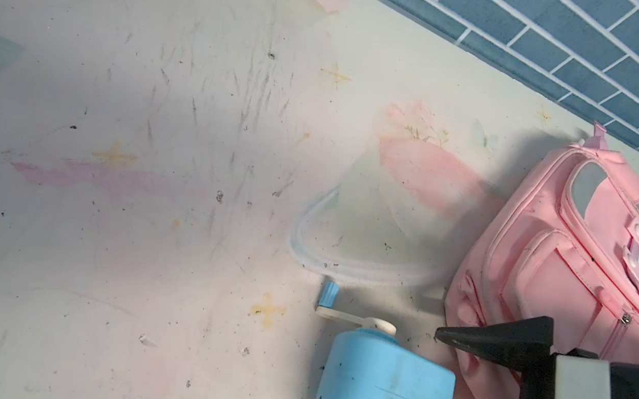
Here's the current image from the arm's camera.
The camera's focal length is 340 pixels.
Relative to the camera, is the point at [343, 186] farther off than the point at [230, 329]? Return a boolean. True
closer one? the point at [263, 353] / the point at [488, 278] That's the point at [263, 353].
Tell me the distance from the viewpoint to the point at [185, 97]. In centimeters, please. That's 28.2 cm.
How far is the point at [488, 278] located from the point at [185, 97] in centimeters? I'd say 27.4 cm.
